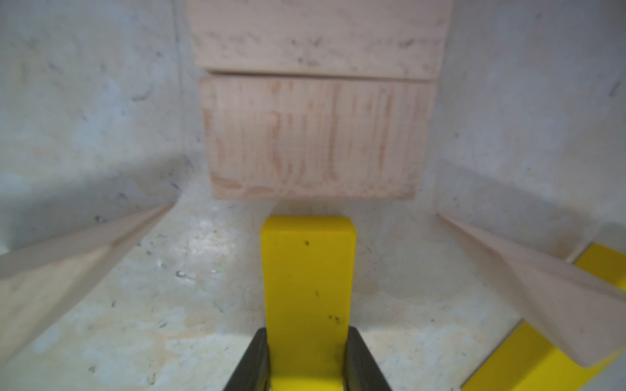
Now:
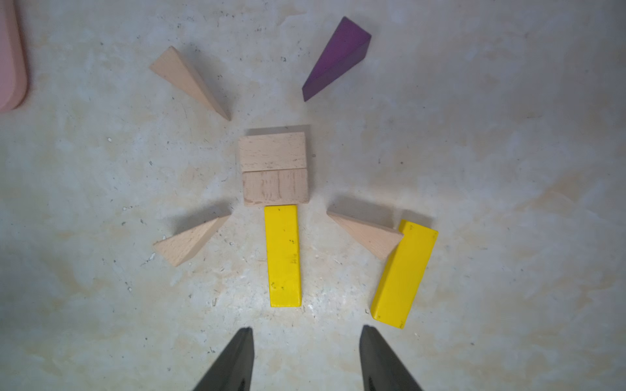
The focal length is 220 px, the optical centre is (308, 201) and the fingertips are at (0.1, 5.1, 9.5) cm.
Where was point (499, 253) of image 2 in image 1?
out of view
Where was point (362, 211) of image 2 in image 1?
[516, 218]
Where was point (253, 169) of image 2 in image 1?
[242, 66]
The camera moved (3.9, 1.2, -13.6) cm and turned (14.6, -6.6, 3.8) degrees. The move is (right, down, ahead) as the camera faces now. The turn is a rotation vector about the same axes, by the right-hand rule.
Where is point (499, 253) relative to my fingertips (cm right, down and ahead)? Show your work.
In image 1: out of view, so can't triangulate
Depth by eye ~ 20.3 cm
Right of the camera ~ 17.7 cm
Down from the camera ~ 4.5 cm
Offset = (right, down, depth) - fingertips = (17.7, 4.5, 20.3) - (0.1, 5.1, 9.5) = (17.6, -0.6, 10.8) cm
Would closing now pinch that exact spot? no
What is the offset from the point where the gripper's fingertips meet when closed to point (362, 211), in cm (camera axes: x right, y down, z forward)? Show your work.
In image 1: (516, 218)
Lens distortion: small
With the camera's turn undone = (516, 218) rotated by (-14.6, 6.6, -3.8) degrees = (586, 265)
Shift in x = 586 - 362 = 224 px
Pixels from centre = 586 - 308 = 278 px
Depth = (focal length * move right - pixels from centre * move ahead) / shift = (220 * 3.9 - 278 * (-13.6)) / 224 = (858 - (-3780.8)) / 224 = 4638.8 / 224 = 20.7 cm
Right of the camera = (x - centre x) * depth / focal length = (362 - 308) * 20.7 / 220 = 5.1 cm
Down from the camera = (y - centre y) * depth / focal length = (211 - 201) * 20.7 / 220 = 0.9 cm
Offset = (right, down, depth) - fingertips = (5.1, 0.9, 20.7) - (0.1, 5.1, 9.5) = (5.0, -4.2, 11.2) cm
Would closing now pinch that exact spot? no
